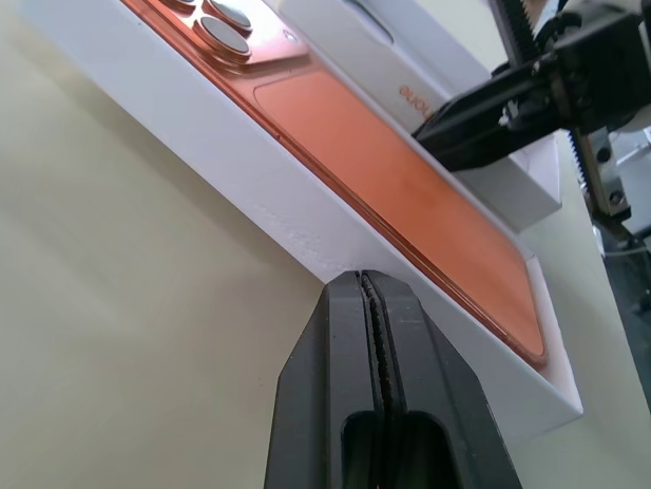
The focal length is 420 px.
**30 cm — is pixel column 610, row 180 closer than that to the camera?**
Yes

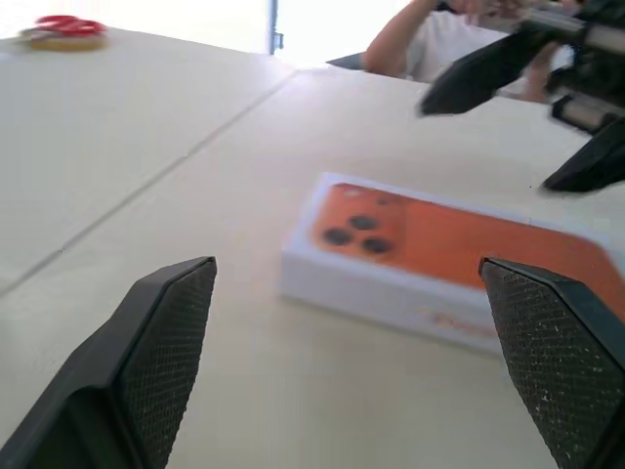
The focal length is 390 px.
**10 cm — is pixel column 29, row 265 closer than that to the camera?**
No

